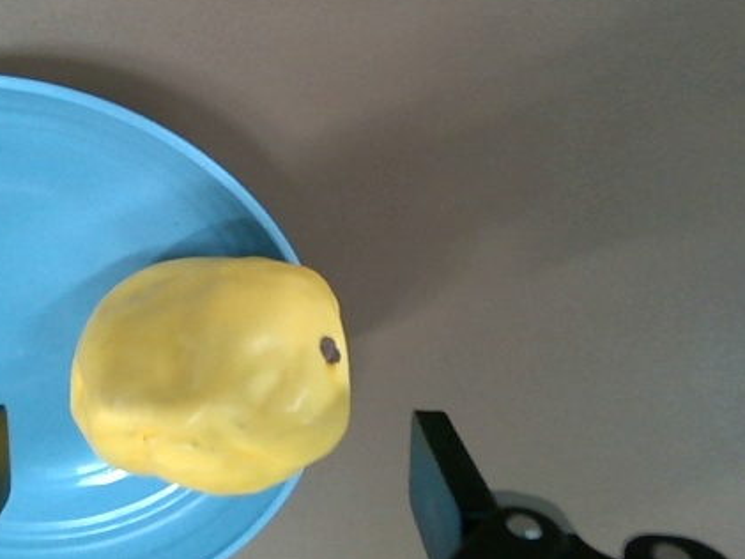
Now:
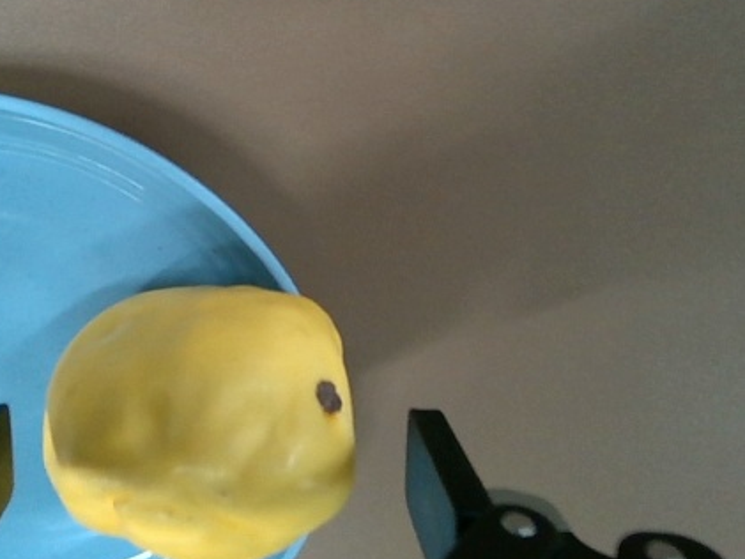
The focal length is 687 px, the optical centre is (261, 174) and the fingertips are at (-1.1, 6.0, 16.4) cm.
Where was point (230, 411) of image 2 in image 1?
[247, 360]
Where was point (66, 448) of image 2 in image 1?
[99, 392]
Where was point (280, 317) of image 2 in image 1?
[288, 283]
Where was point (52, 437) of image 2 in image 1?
[84, 385]
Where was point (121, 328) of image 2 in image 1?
[146, 291]
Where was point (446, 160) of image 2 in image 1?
[437, 140]
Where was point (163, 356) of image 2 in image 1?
[186, 315]
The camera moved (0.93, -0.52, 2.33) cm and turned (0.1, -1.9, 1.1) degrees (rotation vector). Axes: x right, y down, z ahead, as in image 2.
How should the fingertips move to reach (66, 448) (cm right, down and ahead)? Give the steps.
Same point in image 1: (99, 392)
Lens distortion: small
With the camera's turn undone = (99, 392) rotated by (-0.1, 1.9, -1.1) degrees = (127, 395)
Parallax in x = 127 - 66 = 61 px
Pixels from centre = 127 - 261 = -134 px
Depth = (focal length × move right - pixels from centre × move ahead) / parallax = (687 × 0.93 - (-134) × 2.33) / 61 = (638.91 - (-312.22)) / 61 = 951.13 / 61 = 15.6 cm
Right of the camera = (x - centre x) × depth / focal length = (66 - 261) × 15.6 / 687 = -4.4 cm
Down from the camera = (y - centre y) × depth / focal length = (448 - 174) × 15.6 / 687 = 6.2 cm
From the fingertips = (right, down, depth) - fingertips = (-4.4, 6.2, 15.6) - (-1.1, 6.0, 16.4) = (-3.3, 0.2, -0.8) cm
Between the fingers? maybe
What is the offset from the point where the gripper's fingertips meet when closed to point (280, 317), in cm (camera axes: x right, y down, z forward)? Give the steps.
Same point in image 1: (288, 283)
Lens distortion: small
With the camera's turn undone = (288, 283) rotated by (-0.1, 1.9, -1.1) degrees = (313, 284)
Parallax in x = 313 - 280 = 33 px
Pixels from centre = 313 - 261 = 52 px
Depth = (focal length × move right - pixels from centre × move ahead) / parallax = (687 × 0.93 - 52 × 2.33) / 33 = (638.91 - 121.16) / 33 = 517.75 / 33 = 15.7 cm
Right of the camera = (x - centre x) × depth / focal length = (280 - 261) × 15.7 / 687 = 0.4 cm
Down from the camera = (y - centre y) × depth / focal length = (317 - 174) × 15.7 / 687 = 3.3 cm
From the fingertips = (right, down, depth) - fingertips = (0.4, 3.3, 15.7) - (-1.1, 6.0, 16.4) = (1.5, -2.7, -0.7) cm
Between the fingers? no
